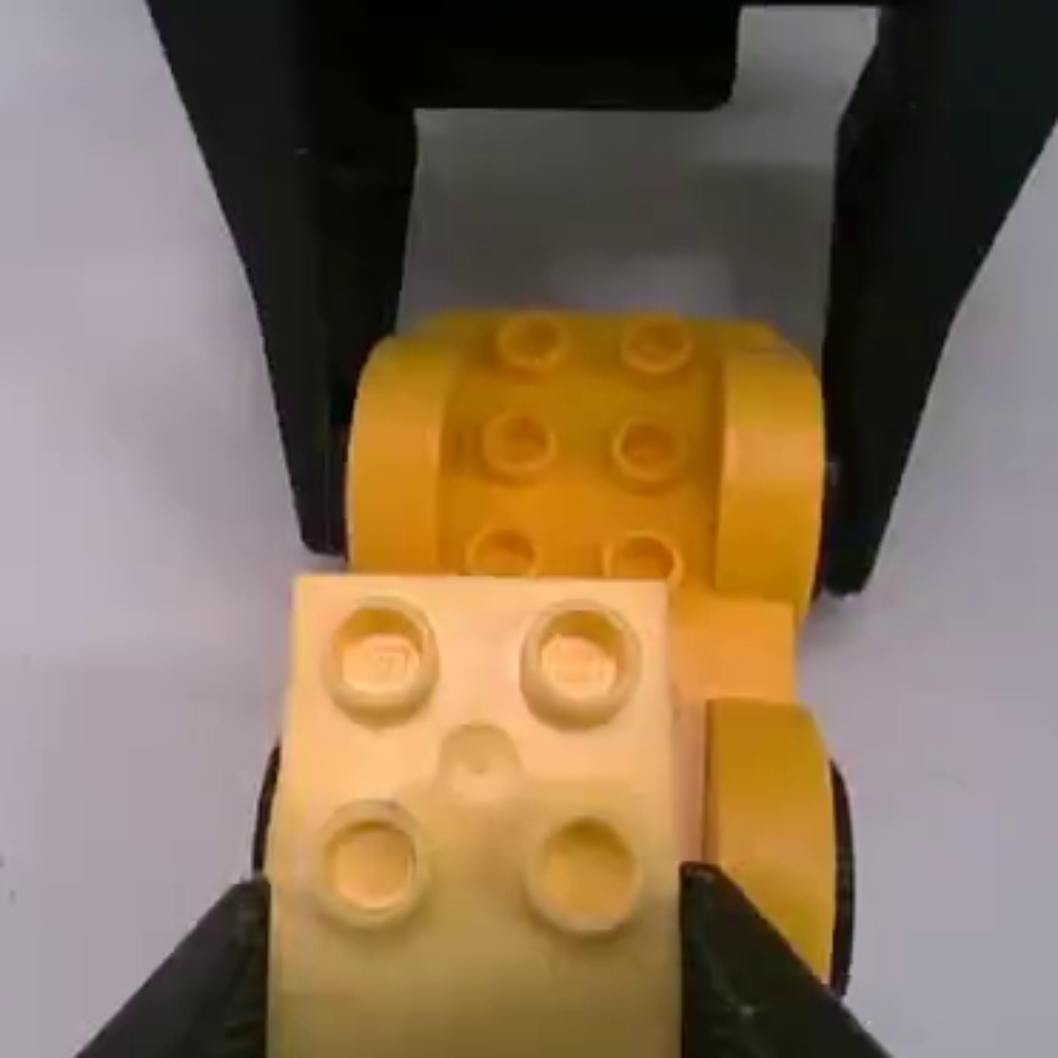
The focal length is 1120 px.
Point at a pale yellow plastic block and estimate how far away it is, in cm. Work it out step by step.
Location: (489, 802)
Opposite edges: (266, 866), (677, 866)
Size in pixels = 677 - 266 = 411 px
Physical size ≈ 3.2 cm
Distance = focal length · physical size / size in pixels = 1120 · 3.2 / 411 = 8.7 cm
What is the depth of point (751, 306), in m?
0.175
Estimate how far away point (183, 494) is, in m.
0.168
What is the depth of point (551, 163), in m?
0.192
